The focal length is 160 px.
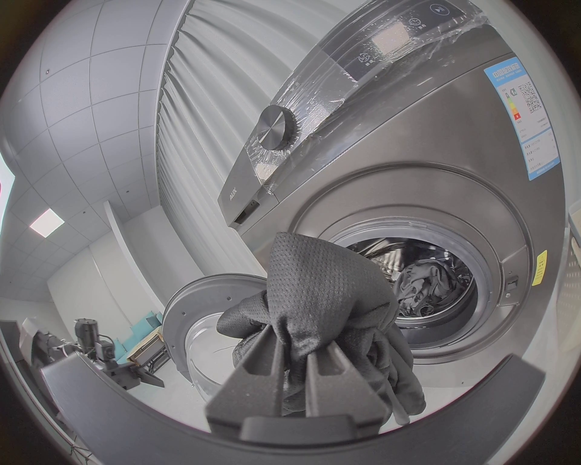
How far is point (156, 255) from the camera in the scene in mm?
3061

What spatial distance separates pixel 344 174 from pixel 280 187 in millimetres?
104

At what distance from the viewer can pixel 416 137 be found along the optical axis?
110 mm

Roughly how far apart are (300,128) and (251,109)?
83.6cm

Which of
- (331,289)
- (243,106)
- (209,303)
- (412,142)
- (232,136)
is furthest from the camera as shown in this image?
(232,136)

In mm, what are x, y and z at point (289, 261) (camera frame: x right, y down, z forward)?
(-1, 14, 74)

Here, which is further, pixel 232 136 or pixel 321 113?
pixel 232 136

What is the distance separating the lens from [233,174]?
306mm

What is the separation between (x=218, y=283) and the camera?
0.32 meters

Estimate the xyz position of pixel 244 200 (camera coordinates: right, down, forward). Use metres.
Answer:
(-0.095, -0.063, 0.307)

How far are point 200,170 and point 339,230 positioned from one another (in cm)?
160.1

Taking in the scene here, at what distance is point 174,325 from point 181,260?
12.841ft

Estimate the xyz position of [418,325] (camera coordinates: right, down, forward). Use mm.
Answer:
(304, 224, 276)

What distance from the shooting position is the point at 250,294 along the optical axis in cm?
33.1

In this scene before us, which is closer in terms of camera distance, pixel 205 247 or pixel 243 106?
pixel 243 106

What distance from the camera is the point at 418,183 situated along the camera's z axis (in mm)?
137

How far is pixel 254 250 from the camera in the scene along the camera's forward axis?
41.0 cm

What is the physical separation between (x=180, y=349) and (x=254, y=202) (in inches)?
17.38

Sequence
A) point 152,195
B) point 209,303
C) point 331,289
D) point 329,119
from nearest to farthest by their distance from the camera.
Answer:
point 331,289
point 329,119
point 209,303
point 152,195

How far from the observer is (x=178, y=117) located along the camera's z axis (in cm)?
120.4

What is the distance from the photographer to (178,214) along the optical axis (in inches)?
106.07

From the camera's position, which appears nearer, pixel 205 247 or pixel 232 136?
pixel 232 136

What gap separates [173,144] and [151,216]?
112.25 inches
